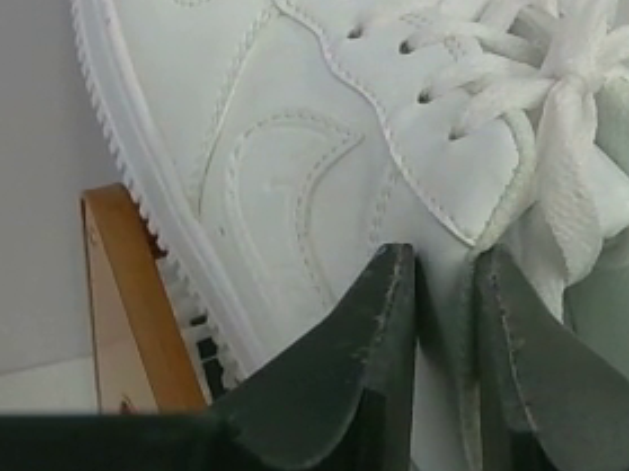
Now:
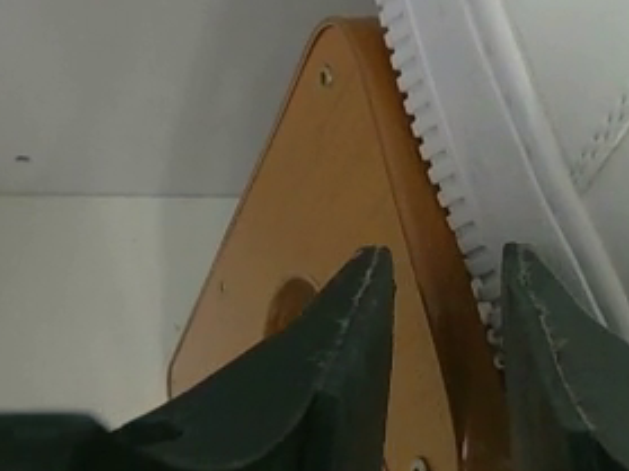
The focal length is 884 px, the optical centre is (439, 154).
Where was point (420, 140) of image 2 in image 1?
moved
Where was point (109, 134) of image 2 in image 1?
[17, 311]
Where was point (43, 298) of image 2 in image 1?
out of view
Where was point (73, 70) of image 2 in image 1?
out of view
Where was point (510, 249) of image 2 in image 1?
moved
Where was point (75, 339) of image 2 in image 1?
out of view
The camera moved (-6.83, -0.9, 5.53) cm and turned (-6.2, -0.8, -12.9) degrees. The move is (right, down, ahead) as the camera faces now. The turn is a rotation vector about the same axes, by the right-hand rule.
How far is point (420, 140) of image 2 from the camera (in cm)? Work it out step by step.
Same point in image 1: it moved, so can't triangulate
Estimated depth ≈ 17.1 cm
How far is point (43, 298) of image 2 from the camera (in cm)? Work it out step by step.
Same point in image 1: out of view, so can't triangulate
Estimated depth ≈ 42.4 cm
